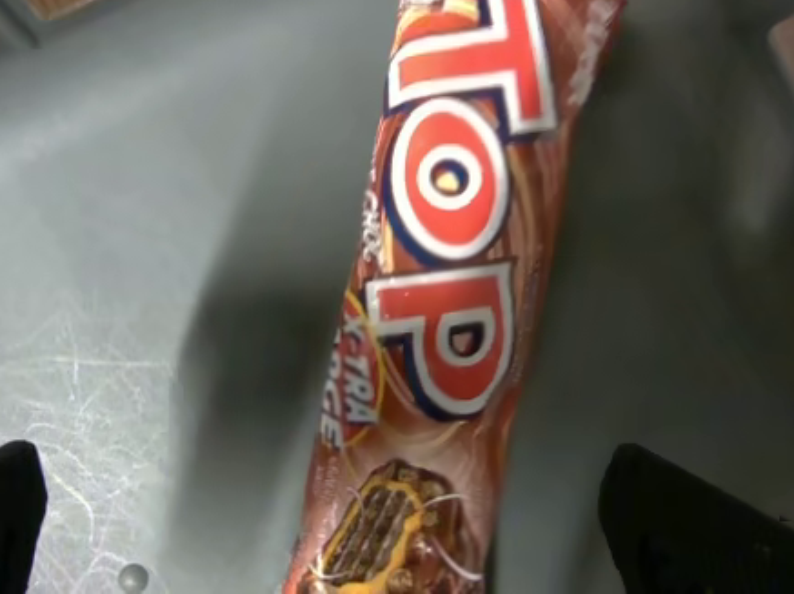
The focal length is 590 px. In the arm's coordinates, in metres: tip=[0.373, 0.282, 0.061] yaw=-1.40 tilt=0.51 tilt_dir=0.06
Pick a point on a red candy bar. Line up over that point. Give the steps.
Red candy bar: pixel (506, 28)
Going straight down, the gripper lands at: (303, 421)
Offset right in the picture: about 0.037 m
Offset up in the picture: about 0.082 m
Picture right, in the arm's axes = (cos(yaw), sin(yaw)) = (cos(-1.40), sin(-1.40)) = (0.170, -0.985)
Picture up, in the arm's axes = (-sin(yaw), cos(yaw)) = (0.985, 0.170)
Move = offset right * picture right + offset up * picture up = 0.037 * (0.170, -0.985) + 0.082 * (0.985, 0.170) = (0.087, -0.023) m
Target = tip + move = (0.373, 0.282) + (0.087, -0.023) = (0.460, 0.259) m
Distance to move = sqrt(0.087^2 + (-0.023)^2) = 0.090 m
Lined up before the move (within 0.02 m)? 0.090 >= 0.02, so no
